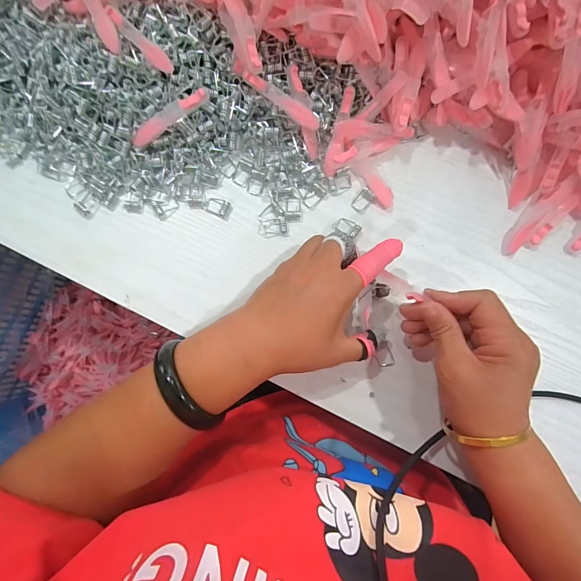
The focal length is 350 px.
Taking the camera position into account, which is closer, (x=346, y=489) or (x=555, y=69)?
(x=346, y=489)

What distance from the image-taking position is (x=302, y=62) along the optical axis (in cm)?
31.6

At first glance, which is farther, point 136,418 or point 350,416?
point 350,416

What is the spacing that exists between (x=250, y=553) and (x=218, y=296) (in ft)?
0.627

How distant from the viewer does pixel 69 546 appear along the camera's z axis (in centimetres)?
19.8

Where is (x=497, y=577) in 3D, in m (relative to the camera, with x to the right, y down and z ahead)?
(0.117, 0.162, 0.197)

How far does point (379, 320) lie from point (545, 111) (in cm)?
22.6

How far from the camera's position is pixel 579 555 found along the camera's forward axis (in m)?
0.217

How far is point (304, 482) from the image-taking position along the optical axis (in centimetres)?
22.7

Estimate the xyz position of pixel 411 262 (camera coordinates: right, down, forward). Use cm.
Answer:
(11.0, -2.5, 31.7)

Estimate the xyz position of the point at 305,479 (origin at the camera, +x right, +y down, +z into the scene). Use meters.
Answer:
(0.010, 0.124, 0.230)

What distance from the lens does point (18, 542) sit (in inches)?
7.03

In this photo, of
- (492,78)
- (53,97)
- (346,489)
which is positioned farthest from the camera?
(53,97)

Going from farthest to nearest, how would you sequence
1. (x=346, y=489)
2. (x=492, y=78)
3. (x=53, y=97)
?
(x=53, y=97), (x=492, y=78), (x=346, y=489)

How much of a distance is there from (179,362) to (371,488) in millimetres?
158

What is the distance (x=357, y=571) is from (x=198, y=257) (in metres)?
0.252

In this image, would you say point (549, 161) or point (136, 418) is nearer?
point (136, 418)

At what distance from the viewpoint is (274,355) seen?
0.243 meters

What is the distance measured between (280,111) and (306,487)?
0.991 ft

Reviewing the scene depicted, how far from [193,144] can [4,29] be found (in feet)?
0.617

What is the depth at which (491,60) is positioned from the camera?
0.275 m

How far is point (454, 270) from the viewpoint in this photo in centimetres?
31.4

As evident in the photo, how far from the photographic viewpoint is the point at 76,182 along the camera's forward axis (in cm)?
32.6
